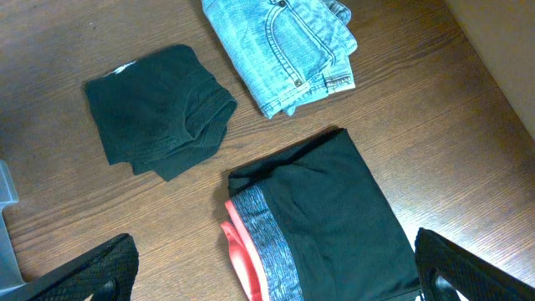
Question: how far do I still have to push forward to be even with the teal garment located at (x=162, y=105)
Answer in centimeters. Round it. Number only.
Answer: 26

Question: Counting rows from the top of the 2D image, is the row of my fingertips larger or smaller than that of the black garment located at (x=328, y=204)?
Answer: larger

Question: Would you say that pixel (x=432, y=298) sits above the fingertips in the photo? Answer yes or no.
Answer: no

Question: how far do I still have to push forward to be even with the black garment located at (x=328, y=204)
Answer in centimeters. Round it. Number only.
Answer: 21

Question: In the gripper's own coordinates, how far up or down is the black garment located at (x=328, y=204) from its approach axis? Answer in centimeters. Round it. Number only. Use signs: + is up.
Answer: -13

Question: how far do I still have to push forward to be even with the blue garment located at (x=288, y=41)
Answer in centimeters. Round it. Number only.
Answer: 31

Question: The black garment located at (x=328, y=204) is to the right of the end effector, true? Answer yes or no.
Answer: yes

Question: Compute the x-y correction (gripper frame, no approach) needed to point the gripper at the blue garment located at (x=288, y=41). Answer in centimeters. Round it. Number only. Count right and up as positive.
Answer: 3, 5

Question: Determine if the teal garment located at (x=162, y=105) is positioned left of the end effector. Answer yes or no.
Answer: yes

